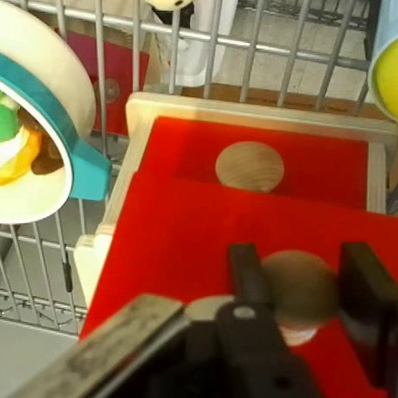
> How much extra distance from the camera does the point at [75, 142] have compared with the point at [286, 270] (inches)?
6.0in
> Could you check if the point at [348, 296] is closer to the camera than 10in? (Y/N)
Y
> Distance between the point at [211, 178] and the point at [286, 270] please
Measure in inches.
6.1in
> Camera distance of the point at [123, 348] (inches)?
4.4in
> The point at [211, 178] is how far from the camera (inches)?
12.4in
